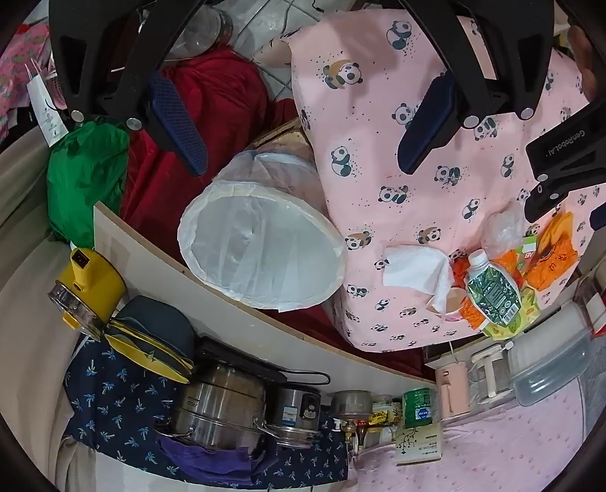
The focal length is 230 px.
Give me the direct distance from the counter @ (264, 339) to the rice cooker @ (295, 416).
42.6 cm.
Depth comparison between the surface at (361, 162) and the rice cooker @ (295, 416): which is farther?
The rice cooker @ (295, 416).
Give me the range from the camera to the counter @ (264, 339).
49.3 cm.
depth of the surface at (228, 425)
42.3 cm.
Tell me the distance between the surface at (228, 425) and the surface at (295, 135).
69.9 cm.
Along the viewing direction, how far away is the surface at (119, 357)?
51.8 cm.
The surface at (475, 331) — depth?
47.1 cm.
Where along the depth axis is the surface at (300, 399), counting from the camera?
70.0 cm.
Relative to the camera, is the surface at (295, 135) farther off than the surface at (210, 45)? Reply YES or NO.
NO.
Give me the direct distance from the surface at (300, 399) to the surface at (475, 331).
62.1 cm.
